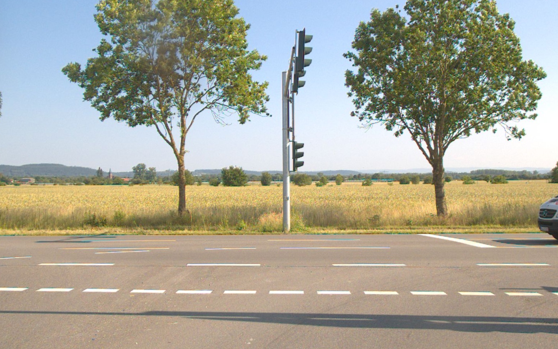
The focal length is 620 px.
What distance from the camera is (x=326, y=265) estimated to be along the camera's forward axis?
12601 millimetres

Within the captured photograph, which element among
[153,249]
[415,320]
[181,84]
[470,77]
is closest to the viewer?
[415,320]

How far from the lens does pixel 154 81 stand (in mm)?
36639

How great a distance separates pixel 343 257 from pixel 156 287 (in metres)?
5.65

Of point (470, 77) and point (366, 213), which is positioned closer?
point (470, 77)

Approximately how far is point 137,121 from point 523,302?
31.3 metres

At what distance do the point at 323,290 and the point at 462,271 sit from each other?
3667mm

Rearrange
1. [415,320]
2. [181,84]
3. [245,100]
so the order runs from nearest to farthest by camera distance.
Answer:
[415,320], [245,100], [181,84]

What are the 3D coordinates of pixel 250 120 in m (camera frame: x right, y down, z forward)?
(-1.58, -2.87, 34.85)

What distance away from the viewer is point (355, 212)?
124 ft

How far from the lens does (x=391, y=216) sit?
34750 millimetres

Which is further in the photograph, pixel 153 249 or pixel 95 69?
pixel 95 69

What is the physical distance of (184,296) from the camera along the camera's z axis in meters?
8.86

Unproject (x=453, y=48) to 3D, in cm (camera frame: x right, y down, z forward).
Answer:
(851, -586, 3050)

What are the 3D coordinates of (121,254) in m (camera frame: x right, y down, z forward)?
(-3.78, 1.83, 14.94)

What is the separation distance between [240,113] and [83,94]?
8451mm

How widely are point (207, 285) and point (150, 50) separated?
23652 millimetres

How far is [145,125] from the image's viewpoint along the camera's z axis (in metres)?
37.5

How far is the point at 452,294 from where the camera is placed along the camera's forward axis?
8.90 metres

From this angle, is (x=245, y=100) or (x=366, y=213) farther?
(x=366, y=213)

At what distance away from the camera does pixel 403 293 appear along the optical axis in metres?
9.07

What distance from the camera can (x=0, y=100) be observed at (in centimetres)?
3571

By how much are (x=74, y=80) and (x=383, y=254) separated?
20932mm
